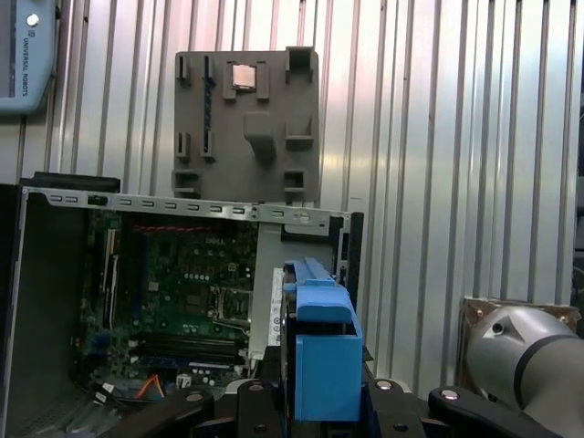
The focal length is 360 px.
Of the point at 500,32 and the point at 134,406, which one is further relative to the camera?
the point at 500,32

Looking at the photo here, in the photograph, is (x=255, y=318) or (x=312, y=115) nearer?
(x=255, y=318)

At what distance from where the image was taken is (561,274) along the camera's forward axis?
522mm

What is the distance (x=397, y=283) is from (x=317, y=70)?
0.329 m

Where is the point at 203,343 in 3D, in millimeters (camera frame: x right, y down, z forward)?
(-118, 166, 497)

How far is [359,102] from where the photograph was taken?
529 mm

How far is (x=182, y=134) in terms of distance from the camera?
50.3 cm

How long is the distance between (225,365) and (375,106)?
42.4cm

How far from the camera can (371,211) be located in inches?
20.73

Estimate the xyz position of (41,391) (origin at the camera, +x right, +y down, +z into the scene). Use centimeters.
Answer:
(-29.3, 19.8, 42.3)

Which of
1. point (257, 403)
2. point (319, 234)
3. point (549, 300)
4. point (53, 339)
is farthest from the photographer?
point (549, 300)

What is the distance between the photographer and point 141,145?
53.0cm

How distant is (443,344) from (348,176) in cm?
27.9

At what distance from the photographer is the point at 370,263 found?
0.522 metres

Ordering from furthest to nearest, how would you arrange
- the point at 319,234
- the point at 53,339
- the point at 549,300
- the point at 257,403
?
the point at 549,300 → the point at 53,339 → the point at 319,234 → the point at 257,403

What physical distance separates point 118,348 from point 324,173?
14.96 inches

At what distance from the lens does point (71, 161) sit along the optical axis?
0.528m

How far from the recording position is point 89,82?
53.1cm

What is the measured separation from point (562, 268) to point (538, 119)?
0.725 feet

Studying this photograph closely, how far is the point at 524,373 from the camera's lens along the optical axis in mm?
413

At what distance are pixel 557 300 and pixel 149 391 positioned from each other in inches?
23.00

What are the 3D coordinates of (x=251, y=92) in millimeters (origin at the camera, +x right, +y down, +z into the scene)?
(-55, -188, 520)
